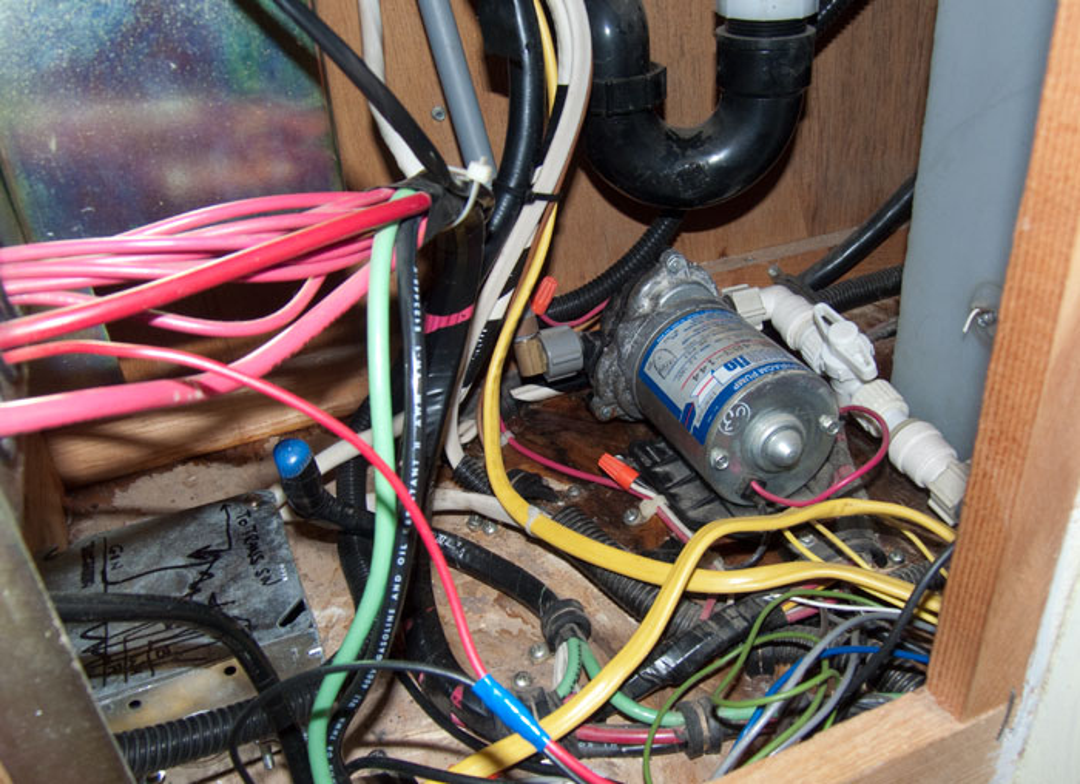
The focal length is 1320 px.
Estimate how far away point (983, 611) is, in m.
0.516
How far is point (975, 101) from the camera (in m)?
0.687
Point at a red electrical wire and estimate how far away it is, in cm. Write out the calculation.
Location: (300, 408)
Edge pixels: (22, 348), (485, 672)
Size in pixels = sqrt((485 - 22)^2 + (672 - 348)^2) = 565 px
Physical size: about 20.1 cm
Distance = focal length * physical size / size in pixels = 1320 * 20.1 / 565 = 47.0 cm
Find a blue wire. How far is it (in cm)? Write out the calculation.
Location: (826, 656)
Edge pixels: (735, 741), (923, 653)
Size in pixels = sqrt((923 - 735)^2 + (741 - 653)^2) = 208 px
Physical size: about 9.7 cm
Distance = focal length * physical size / size in pixels = 1320 * 9.7 / 208 = 61.6 cm
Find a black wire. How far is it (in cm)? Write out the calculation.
Location: (411, 482)
Edge pixels: (341, 769), (415, 218)
Size in pixels = sqrt((415 - 341)^2 + (769 - 218)^2) = 556 px
Physical size: about 22.4 cm
Distance = focal length * physical size / size in pixels = 1320 * 22.4 / 556 = 53.2 cm
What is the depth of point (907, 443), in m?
0.753
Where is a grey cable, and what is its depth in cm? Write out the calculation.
Location: (793, 684)
Edge pixels: (712, 777), (869, 613)
Size in pixels = sqrt((869 - 712)^2 + (777 - 613)^2) = 227 px
Physical size: about 10.4 cm
Distance = focal length * physical size / size in pixels = 1320 * 10.4 / 227 = 60.5 cm
